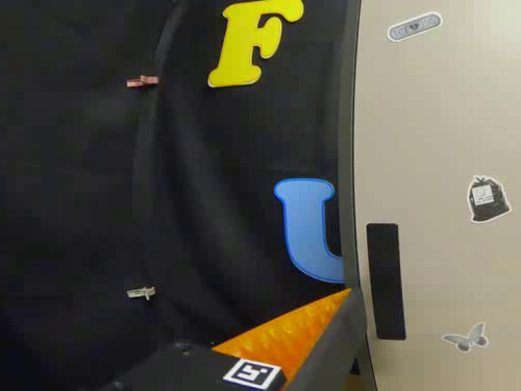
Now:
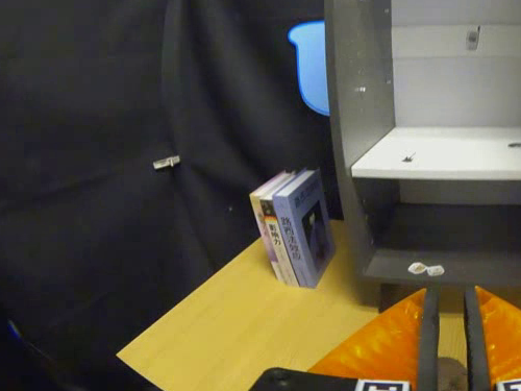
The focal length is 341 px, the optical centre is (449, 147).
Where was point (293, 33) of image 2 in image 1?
[280, 187]
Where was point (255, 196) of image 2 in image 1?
hidden
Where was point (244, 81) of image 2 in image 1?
[222, 226]
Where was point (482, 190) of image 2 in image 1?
hidden
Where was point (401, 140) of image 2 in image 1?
hidden
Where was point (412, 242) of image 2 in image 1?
out of view
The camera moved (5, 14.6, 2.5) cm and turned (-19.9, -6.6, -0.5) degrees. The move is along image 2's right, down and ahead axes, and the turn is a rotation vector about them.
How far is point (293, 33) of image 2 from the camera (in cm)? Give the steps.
In image 1: (280, 187)
Lens distortion: too large to triangulate
Depth ≈ 69.5 cm
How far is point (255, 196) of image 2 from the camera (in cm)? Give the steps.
In image 1: hidden, so can't triangulate
Depth ≈ 53.3 cm
